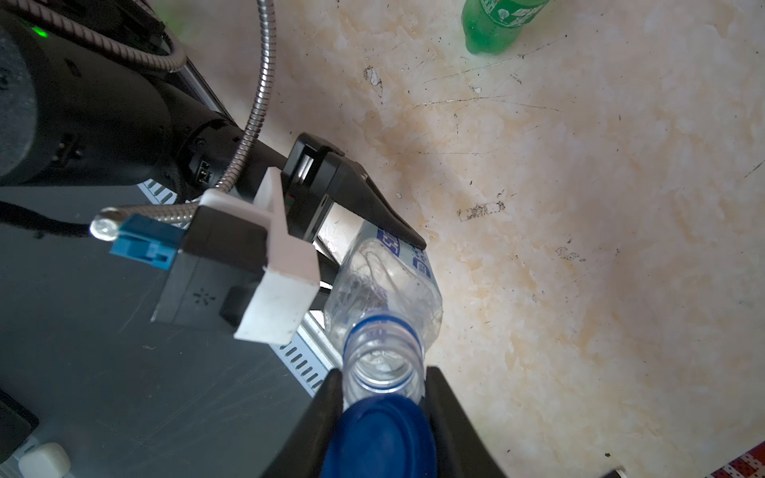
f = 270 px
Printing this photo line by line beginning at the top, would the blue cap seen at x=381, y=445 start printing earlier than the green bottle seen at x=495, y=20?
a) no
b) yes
a
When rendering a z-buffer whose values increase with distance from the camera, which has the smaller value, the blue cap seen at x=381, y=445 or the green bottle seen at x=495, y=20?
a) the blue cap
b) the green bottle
a
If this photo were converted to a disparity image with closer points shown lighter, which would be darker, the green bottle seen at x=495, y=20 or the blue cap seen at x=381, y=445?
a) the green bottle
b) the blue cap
a
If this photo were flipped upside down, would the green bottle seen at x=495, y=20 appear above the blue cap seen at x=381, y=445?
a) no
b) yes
a
